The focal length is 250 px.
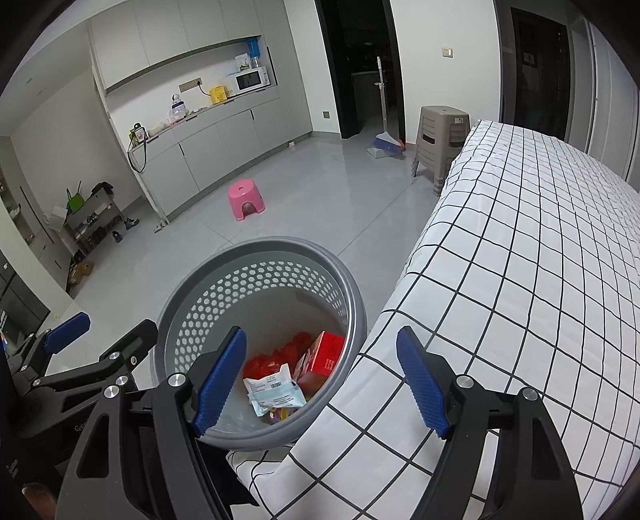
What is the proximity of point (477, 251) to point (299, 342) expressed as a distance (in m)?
0.352

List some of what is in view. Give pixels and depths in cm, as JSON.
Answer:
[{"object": "checked bedspread", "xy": [520, 280], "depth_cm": 19.0}]

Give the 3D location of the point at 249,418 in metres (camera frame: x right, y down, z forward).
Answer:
(-0.126, 0.253, 0.364)

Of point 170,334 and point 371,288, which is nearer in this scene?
point 170,334

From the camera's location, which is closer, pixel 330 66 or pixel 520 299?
pixel 520 299

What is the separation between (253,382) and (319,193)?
5.380ft

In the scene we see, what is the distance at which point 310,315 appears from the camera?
1.366 feet

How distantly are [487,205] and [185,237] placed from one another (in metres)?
2.020

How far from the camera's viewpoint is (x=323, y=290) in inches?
13.31

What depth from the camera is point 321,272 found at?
310 millimetres

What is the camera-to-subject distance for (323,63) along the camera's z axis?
1952 millimetres

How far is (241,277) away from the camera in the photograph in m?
0.364

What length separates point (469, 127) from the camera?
1.227 meters

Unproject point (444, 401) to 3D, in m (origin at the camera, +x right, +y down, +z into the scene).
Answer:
(0.041, 0.042, 0.066)

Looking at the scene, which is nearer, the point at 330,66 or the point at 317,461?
the point at 317,461

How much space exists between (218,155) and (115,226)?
6.282ft

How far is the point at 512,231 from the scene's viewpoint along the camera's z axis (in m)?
0.235

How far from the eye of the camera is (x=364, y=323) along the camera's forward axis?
0.226 m
